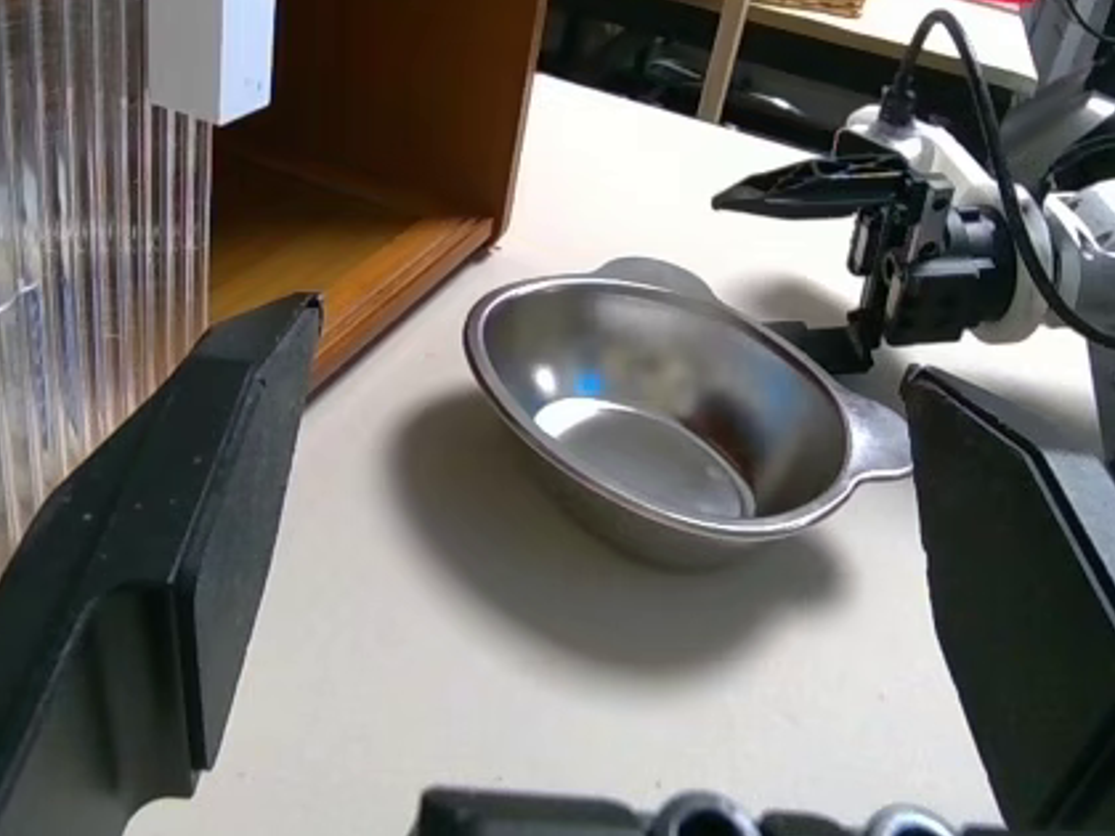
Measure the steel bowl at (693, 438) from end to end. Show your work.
True size ≈ 13.3 cm
Edge pixels: (487, 298), (816, 522)
Size in the image = √((816 - 487)² + (522 - 298)²) = 398 px
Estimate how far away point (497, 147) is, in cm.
46.4
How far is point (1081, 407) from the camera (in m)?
0.47
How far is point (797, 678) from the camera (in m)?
0.30
